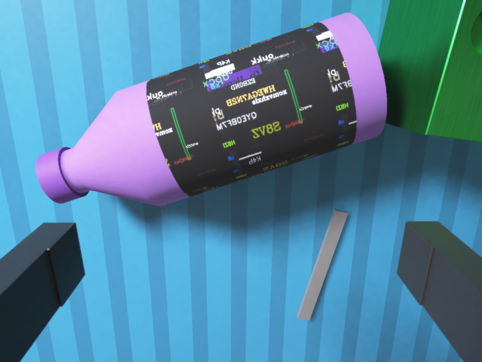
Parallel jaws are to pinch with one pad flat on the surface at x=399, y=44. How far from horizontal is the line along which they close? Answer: 0°.
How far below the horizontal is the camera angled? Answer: 73°.
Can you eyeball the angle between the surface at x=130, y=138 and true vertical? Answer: 72°.
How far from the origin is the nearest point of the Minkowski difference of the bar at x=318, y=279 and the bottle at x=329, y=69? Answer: 5.9 cm.
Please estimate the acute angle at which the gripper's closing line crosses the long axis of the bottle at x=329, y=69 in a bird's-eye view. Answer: 18°.
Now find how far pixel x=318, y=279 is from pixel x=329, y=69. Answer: 16.4 cm.
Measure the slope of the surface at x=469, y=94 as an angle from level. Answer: 0°.
